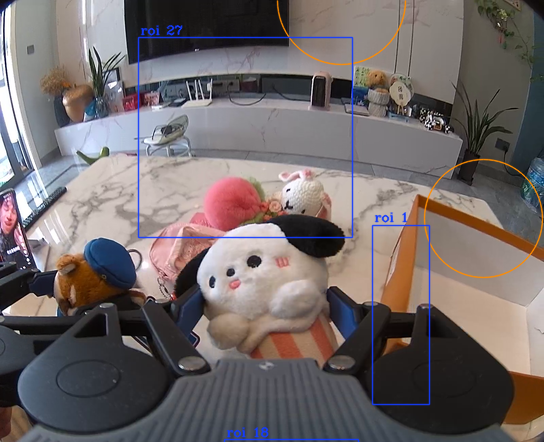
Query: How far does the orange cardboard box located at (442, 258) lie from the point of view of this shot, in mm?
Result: 304
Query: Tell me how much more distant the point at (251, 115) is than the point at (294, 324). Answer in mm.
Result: 1357
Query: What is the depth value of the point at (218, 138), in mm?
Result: 1597
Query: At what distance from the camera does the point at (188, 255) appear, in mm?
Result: 310
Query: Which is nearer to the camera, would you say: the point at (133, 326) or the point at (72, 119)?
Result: point at (133, 326)
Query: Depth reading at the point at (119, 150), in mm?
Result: 1791
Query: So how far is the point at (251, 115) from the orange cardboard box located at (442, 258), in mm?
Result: 1422
